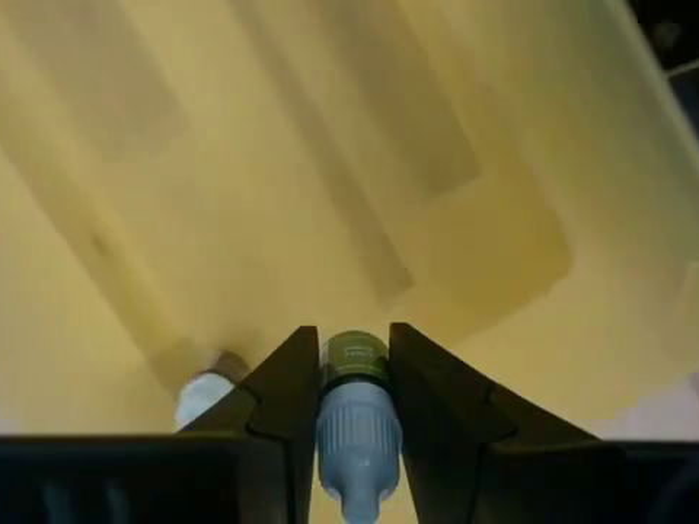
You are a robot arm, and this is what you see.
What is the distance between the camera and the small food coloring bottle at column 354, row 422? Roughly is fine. 0.08m
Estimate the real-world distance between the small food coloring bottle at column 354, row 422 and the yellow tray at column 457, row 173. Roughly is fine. 0.13m
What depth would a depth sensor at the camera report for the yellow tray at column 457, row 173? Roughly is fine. 0.18m
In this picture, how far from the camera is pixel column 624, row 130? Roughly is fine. 0.18m
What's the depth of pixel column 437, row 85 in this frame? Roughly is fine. 0.18m
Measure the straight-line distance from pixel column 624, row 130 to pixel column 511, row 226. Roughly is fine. 0.05m
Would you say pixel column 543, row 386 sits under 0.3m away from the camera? yep
